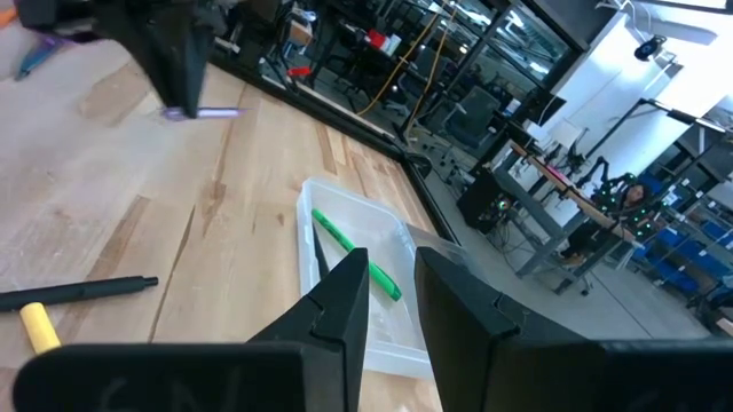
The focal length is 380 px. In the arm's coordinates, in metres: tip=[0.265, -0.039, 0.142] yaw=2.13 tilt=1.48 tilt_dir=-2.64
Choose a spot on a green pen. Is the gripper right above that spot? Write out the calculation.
Green pen: at (378, 274)
Spot straight below the gripper: below the picture
Offset right in the picture ≈ 0.088 m
Offset up in the picture ≈ 0.220 m
Picture right, in the arm's axes = (cos(yaw), sin(yaw)) = (cos(2.13), sin(2.13)) = (-0.531, 0.848)
Picture up, in the arm's axes = (-sin(yaw), cos(yaw)) = (-0.848, -0.531)
Move = offset right × picture right + offset up × picture up = 0.088 × (-0.531, 0.848) + 0.220 × (-0.848, -0.531) = (-0.233, -0.042) m
Target = tip + move = (0.265, -0.039) + (-0.233, -0.042) = (0.032, -0.081) m
Distance to move = √((-0.233)² + (-0.042)²) = 0.237 m
Lined up (within 0.02 m)? 0.237 ≥ 0.02, so no
